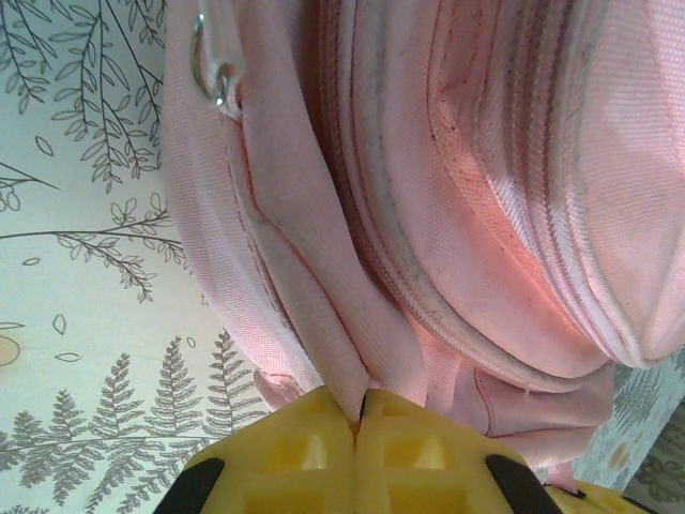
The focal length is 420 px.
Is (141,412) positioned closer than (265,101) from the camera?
No

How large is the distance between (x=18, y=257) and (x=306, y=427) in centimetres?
10.3

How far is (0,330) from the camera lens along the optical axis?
12.3 centimetres

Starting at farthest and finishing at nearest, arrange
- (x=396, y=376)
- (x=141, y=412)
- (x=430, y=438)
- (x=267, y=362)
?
(x=141, y=412), (x=267, y=362), (x=396, y=376), (x=430, y=438)

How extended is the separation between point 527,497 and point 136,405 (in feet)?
0.47

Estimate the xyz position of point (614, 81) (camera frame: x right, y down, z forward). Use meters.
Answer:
(0.053, -0.035, 0.081)

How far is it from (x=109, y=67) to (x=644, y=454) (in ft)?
2.59

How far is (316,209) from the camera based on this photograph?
0.270 ft

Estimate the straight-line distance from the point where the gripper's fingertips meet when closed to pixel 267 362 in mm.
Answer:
34

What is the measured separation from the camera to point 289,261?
0.08 m

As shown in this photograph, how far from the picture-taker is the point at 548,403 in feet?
0.48

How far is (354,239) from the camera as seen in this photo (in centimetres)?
10.0

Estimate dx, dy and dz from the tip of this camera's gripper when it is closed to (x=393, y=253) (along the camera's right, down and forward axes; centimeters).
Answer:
(0.9, -3.5, 0.4)

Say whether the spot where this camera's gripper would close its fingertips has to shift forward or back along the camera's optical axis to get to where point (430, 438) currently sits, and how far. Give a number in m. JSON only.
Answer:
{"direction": "back", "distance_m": 0.023}

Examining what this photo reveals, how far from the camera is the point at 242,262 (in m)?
0.10

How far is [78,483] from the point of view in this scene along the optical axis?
0.15 metres

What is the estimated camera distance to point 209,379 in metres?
0.17

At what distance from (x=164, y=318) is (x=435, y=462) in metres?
0.11

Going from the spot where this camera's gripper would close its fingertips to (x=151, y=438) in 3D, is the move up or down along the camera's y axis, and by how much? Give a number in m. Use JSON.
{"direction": "down", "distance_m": 0.036}

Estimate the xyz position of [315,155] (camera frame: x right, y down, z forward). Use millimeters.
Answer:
(-6, -20, 83)

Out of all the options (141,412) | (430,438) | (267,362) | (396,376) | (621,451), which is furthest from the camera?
(621,451)

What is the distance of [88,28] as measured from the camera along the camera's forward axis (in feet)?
0.36

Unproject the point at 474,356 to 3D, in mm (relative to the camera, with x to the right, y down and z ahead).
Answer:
(36, 28, 118)

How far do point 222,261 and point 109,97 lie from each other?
0.203 feet

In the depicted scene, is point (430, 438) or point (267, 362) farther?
point (267, 362)
